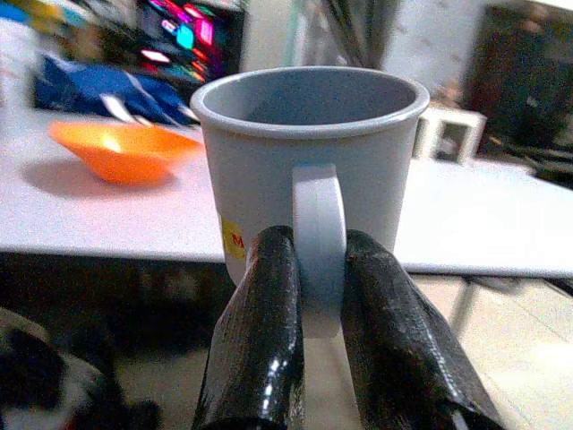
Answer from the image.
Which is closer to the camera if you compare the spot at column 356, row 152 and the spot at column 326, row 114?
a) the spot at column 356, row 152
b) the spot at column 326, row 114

a

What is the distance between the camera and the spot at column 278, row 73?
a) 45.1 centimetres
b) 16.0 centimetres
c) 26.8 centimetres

b

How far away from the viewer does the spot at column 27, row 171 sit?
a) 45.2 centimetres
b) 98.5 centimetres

a

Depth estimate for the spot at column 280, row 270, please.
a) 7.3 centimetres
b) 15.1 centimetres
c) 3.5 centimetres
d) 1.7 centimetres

a

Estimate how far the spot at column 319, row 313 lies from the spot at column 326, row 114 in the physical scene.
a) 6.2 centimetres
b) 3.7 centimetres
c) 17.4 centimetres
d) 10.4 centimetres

d

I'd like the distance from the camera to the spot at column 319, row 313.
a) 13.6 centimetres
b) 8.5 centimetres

b

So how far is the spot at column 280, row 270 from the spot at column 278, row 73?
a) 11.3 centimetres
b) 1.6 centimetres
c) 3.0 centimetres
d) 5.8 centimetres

a

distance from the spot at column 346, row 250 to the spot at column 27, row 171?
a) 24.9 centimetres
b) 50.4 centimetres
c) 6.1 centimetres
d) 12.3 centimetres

b

